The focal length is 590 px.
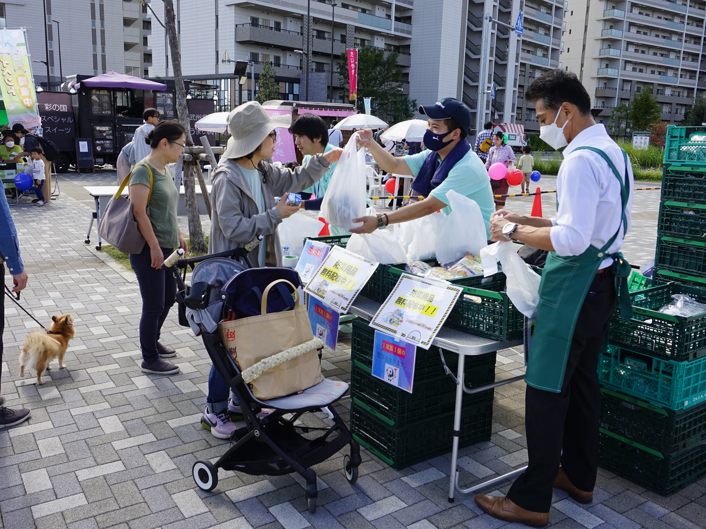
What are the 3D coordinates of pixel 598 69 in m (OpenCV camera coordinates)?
(31.31, -24.83, 74.16)

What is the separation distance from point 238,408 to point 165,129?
6.72 feet

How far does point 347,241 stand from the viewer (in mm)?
4278

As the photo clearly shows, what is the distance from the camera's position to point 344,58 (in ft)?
172

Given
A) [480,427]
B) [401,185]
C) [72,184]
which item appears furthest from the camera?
[72,184]

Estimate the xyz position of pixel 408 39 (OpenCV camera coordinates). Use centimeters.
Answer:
(576, -2334, 6054)

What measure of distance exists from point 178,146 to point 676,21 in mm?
91917

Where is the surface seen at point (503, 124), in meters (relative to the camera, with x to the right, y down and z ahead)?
(6.81, -6.31, 26.34)

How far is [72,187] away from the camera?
680 inches

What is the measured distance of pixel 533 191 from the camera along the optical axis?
20686 mm

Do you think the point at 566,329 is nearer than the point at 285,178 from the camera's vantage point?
Yes

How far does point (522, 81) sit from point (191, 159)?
67.8m

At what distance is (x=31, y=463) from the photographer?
3283 mm

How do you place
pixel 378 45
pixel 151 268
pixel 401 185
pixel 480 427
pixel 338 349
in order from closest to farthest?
pixel 480 427 → pixel 151 268 → pixel 338 349 → pixel 401 185 → pixel 378 45

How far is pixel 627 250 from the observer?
33.4 ft

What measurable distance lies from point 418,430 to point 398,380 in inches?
17.9

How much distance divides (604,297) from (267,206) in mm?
2180

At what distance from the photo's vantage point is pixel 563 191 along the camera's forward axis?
243 centimetres

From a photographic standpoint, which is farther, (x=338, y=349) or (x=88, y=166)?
(x=88, y=166)

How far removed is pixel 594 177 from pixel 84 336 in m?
4.69

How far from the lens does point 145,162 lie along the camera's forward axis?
425 centimetres

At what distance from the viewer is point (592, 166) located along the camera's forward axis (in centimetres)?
238

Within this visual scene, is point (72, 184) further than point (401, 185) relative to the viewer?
Yes
